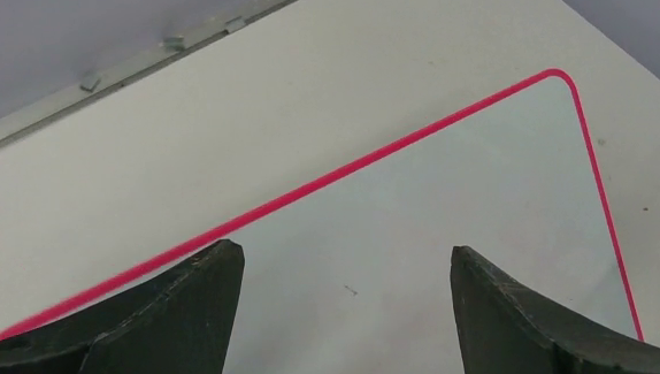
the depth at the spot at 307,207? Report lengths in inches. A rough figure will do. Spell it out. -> eleven inches
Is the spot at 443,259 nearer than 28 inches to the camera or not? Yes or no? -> yes
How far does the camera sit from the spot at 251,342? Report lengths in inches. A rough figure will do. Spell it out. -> eleven inches
